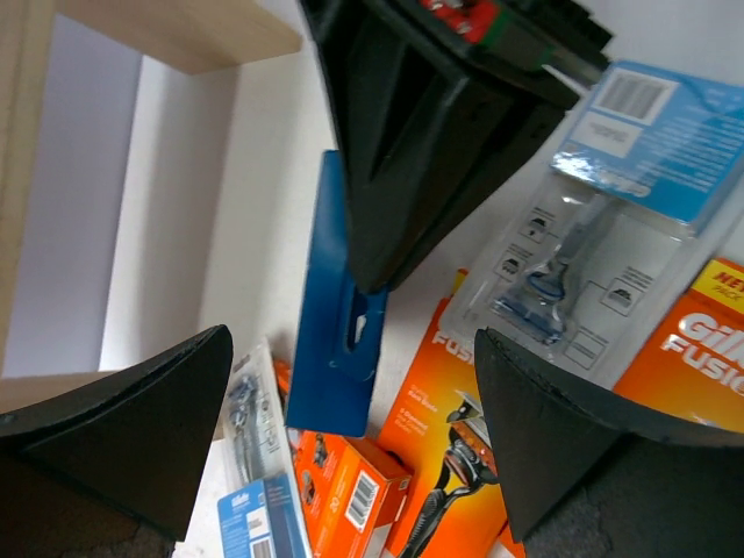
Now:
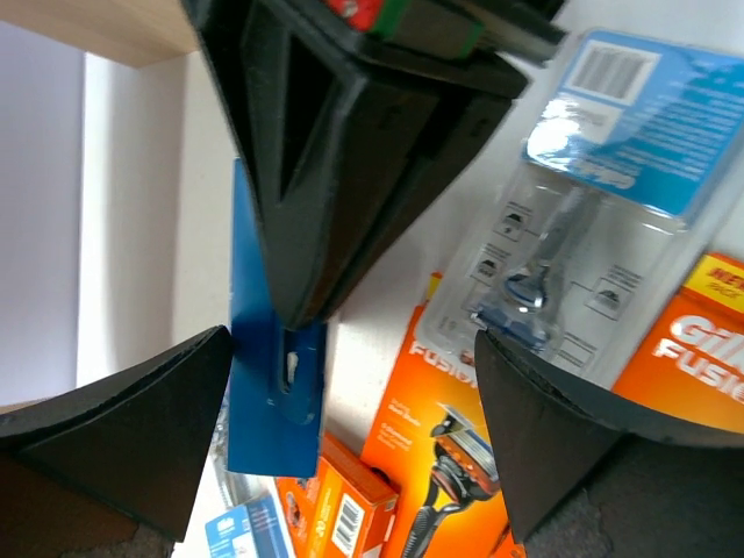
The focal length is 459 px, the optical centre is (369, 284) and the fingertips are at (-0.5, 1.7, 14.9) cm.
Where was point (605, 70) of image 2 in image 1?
[628, 94]
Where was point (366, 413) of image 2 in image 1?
[384, 401]
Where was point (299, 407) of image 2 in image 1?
[361, 365]
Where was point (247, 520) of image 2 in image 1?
[262, 494]
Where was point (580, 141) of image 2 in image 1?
[603, 154]
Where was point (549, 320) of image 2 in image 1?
[566, 313]
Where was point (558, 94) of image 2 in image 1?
[586, 113]
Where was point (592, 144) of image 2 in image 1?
[614, 157]
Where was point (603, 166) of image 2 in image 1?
[623, 177]
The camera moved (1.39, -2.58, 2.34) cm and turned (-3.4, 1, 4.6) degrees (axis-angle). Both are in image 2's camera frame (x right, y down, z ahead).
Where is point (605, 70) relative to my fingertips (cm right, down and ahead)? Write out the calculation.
Same point in image 1: (628, 94)
Lens distortion: small
Corrected for the turn = (628, 94) rotated by (3.4, -1, -4.6) degrees = (607, 43)
Shift in y = 43 − 70 = -27 px
Pixels from centre = 43 − 284 = -241 px
Depth = (focal length × move down − pixels from centre × move ahead) ÷ shift = (459 × (-2.58) − (-241) × 2.34) ÷ (-27) = (-1184.22 − (-563.94)) ÷ (-27) = -620.28 ÷ (-27) = 23.0 cm
Right of the camera ≈ 12.0 cm
Down from the camera ≈ -10.9 cm
Offset = (right, down, depth) − fingertips = (12.0, -10.9, 23.0) − (-0.5, 1.7, 14.9) = (12.5, -12.6, 8.1) cm
Between the fingers? no
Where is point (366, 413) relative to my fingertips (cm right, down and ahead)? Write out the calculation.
Same point in image 1: (384, 401)
Lens distortion: small
Corrected for the turn = (384, 401) rotated by (3.4, -1, -4.6) degrees = (384, 371)
Shift in y = 371 − 413 = -42 px
Pixels from centre = 371 − 284 = 87 px
Depth = (focal length × move down − pixels from centre × move ahead) ÷ shift = (459 × (-2.58) − 87 × 2.34) ÷ (-42) = (-1184.22 − 203.58) ÷ (-42) = -1387.8 ÷ (-42) = 33.0 cm
Right of the camera = (x − centre x) × depth ÷ focal length = (366 − 369) × 33.0 ÷ 459 = -0.2 cm
Down from the camera = (y − centre y) × depth ÷ focal length = (413 − 284) × 33.0 ÷ 459 = 9.3 cm
Offset = (right, down, depth) − fingertips = (-0.2, 9.3, 33.0) − (-0.5, 1.7, 14.9) = (0.3, 7.6, 18.1) cm
Between the fingers? no
